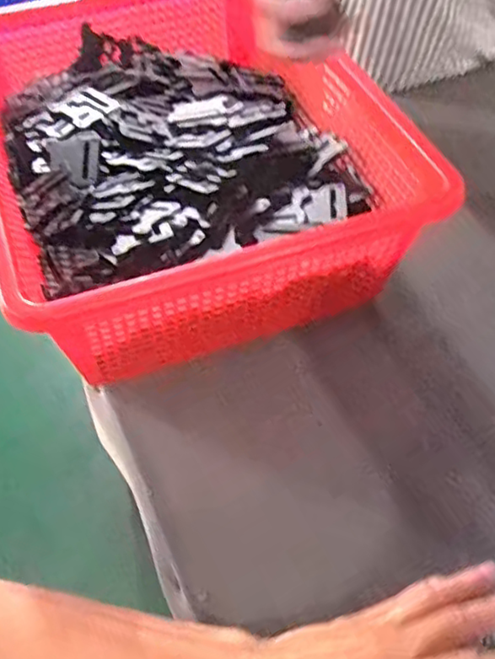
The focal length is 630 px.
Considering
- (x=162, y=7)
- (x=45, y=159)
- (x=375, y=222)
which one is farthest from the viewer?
(x=162, y=7)

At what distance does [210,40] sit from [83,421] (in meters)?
0.808

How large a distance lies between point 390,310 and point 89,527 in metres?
0.873

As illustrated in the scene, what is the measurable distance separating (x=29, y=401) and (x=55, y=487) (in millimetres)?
193

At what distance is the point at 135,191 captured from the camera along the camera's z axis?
1.584 ft

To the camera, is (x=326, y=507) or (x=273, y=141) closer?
(x=326, y=507)

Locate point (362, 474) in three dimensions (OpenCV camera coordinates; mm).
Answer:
(83, 106, 454)

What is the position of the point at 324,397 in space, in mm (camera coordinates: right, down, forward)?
(58, 51, 474)

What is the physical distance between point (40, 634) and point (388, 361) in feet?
0.985

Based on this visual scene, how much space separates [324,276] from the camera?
45.4 cm

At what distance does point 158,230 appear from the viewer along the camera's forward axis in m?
0.444

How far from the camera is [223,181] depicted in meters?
0.492

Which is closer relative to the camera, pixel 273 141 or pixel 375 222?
pixel 375 222

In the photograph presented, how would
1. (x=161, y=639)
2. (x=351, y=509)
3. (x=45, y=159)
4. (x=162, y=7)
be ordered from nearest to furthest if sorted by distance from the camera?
(x=161, y=639) → (x=351, y=509) → (x=45, y=159) → (x=162, y=7)

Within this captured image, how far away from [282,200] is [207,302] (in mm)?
125

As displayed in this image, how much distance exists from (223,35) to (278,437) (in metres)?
0.466

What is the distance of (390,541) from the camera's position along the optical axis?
0.422 metres

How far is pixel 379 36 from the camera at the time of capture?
691mm

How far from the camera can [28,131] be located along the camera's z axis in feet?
1.796

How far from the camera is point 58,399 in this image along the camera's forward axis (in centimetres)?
127.4

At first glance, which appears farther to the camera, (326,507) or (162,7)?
(162,7)

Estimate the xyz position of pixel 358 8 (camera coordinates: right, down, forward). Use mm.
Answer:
(114, -330, 664)

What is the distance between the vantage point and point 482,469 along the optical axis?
0.439 meters
